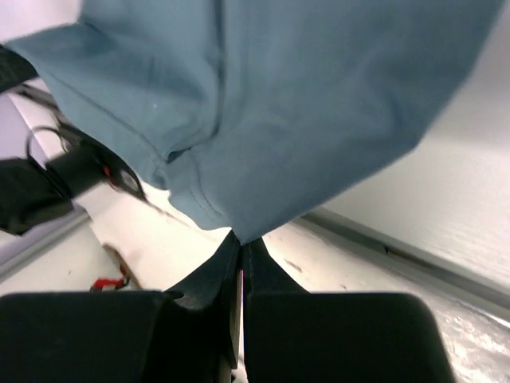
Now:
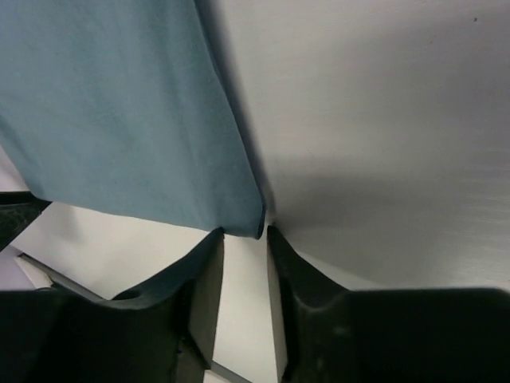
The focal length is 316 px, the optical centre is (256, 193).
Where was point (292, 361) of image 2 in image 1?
on the gripper
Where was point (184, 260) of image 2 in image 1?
on the gripper
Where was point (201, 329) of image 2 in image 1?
on the gripper
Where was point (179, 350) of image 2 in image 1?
on the gripper
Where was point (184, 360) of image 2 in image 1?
on the gripper
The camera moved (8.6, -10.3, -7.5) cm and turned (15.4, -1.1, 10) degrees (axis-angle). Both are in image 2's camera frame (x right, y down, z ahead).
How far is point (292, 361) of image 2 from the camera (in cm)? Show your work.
Match in image 1: it moves with the camera, so can't triangulate
Estimated depth ≈ 6.1 cm
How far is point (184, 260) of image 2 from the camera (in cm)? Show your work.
Match in image 1: it moves with the camera, so can't triangulate
Estimated depth ≈ 10.4 cm
